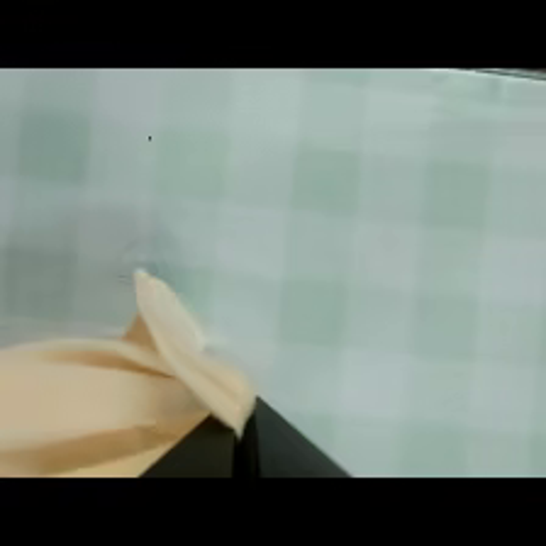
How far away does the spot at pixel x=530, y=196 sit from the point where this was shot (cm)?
~34 centimetres
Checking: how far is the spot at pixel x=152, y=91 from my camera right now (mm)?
~331 millimetres
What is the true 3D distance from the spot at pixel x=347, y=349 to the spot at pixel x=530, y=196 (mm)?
~146 millimetres
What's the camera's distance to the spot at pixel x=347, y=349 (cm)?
~34 centimetres
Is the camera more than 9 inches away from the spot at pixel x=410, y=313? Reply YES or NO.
YES
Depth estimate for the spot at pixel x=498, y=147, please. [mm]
~343 millimetres
